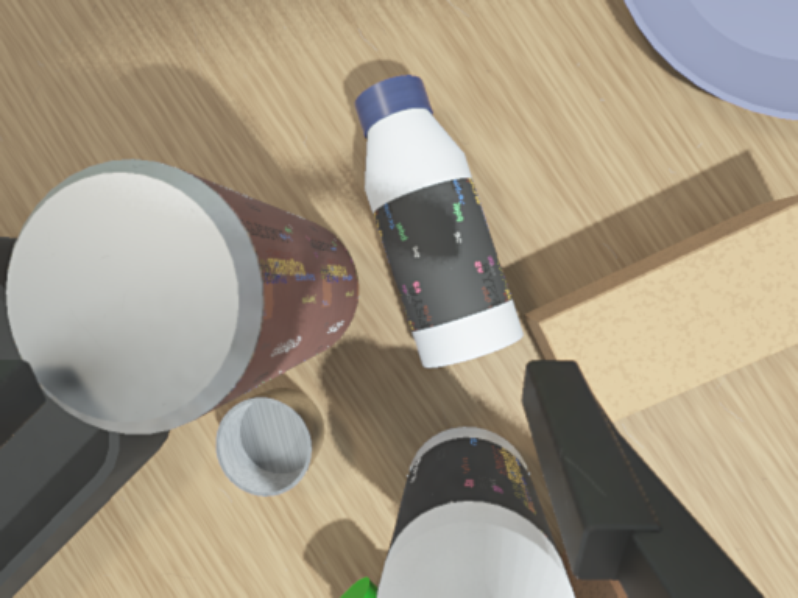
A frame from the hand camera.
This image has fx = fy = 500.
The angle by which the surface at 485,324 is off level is 22 deg.
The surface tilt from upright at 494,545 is 31 deg.
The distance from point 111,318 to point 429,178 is 11.5 cm.
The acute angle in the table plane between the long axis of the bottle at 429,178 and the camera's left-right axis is 72 deg.
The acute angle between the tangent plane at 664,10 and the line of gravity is 65 deg.
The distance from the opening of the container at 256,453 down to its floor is 1.9 cm.
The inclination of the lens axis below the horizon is 83 deg.
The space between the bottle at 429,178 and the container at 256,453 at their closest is 5.6 cm.
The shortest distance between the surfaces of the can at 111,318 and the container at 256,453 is 1.3 cm.
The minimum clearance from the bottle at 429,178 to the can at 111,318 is 1.7 cm.
